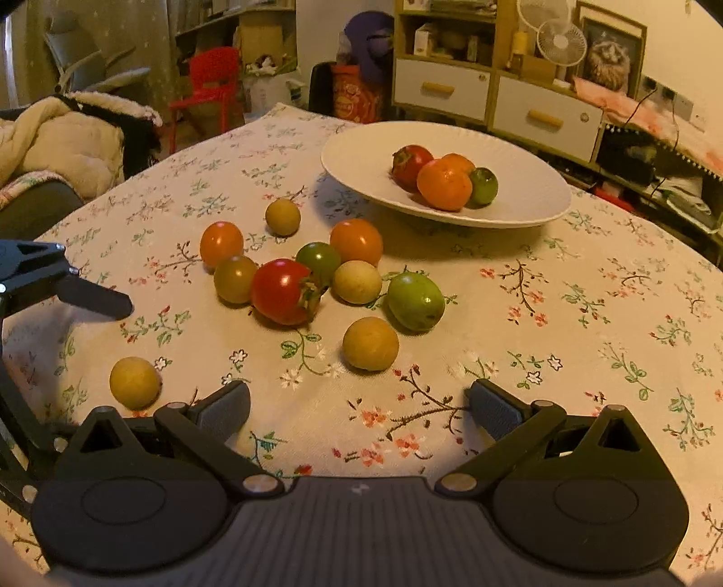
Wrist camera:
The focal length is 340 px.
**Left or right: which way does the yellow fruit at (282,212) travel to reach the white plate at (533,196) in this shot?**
right

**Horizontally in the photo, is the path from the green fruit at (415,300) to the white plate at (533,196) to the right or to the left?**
right

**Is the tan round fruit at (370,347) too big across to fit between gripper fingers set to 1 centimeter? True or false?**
true

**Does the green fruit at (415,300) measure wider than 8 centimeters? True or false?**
false

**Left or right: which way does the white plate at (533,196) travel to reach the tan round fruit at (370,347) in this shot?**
left

